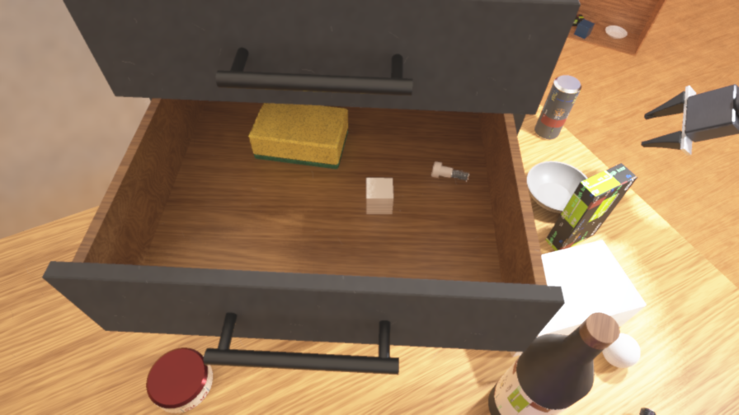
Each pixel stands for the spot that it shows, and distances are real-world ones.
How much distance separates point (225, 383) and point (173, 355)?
8.6cm

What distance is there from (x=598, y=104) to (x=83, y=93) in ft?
6.50

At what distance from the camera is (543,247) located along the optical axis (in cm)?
82.6

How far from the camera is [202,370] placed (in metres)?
0.65

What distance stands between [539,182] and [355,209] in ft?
1.94

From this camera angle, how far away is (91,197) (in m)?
1.04

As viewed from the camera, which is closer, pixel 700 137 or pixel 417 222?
pixel 417 222

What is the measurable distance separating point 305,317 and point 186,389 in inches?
16.47

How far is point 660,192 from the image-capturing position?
1762 millimetres

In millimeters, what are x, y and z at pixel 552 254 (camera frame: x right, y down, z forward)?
(287, 75, 722)

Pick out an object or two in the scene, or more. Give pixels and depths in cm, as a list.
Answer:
- box (590,207): 70.5 cm
- sponge (300,134): 44.6 cm
- bowl (553,184): 90.9 cm
- bottle (553,370): 48.2 cm

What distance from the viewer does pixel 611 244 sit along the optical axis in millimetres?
833

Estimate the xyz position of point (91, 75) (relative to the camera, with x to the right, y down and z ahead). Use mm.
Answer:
(-509, -243, 842)

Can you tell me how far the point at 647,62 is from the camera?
7.365 feet

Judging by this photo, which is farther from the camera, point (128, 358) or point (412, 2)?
point (128, 358)

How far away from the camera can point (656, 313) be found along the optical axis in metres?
0.76

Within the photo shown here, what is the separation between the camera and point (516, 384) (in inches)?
21.50
